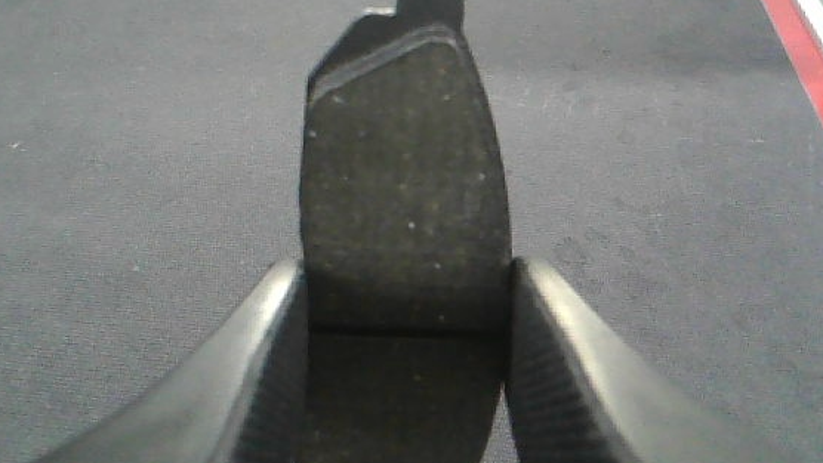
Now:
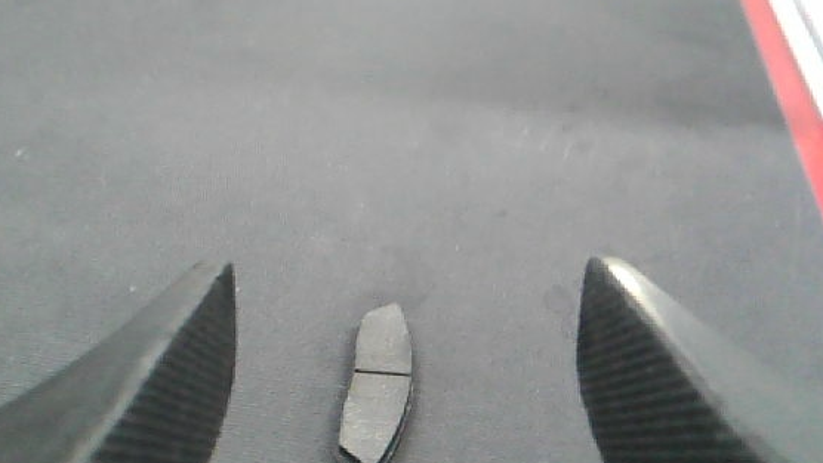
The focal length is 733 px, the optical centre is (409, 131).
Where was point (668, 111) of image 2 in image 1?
[671, 63]
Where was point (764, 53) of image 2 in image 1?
[765, 1]
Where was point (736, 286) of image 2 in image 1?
[751, 227]
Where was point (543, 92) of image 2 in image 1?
[543, 53]
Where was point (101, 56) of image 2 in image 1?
[93, 49]
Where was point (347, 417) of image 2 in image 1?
hidden
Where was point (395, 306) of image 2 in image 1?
hidden
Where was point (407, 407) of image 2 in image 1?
hidden
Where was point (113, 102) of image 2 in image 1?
[107, 92]
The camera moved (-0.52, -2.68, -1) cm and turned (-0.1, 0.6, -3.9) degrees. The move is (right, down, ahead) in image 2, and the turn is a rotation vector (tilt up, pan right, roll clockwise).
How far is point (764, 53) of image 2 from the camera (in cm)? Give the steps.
Same point in image 1: (765, 1)
Lens distortion: small
With the camera's turn undone = (765, 1) rotated by (0.1, -0.6, 3.9) degrees = (764, 24)
Disparity in y = 24 - 53 = -29 px
Pixels from centre = 24 - 131 = -107 px
Depth = (focal length * move down - pixels from centre * move ahead) / disparity = (733 * (-2.68) - (-107) * (-1)) / (-29) = (-1964.44 - 107) / (-29) = -2071.44 / (-29) = 71.4 cm
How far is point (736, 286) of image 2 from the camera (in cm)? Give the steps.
Same point in image 1: (751, 227)
Lens distortion: small
With the camera's turn undone = (751, 227) rotated by (0.1, -0.6, 3.9) degrees = (734, 248)
Disparity in y = 248 - 286 = -38 px
Pixels from centre = 248 - 131 = 117 px
Depth = (focal length * move down - pixels from centre * move ahead) / disparity = (733 * (-2.68) - 117 * (-1)) / (-38) = (-1964.44 - (-117)) / (-38) = -1847.44 / (-38) = 48.6 cm
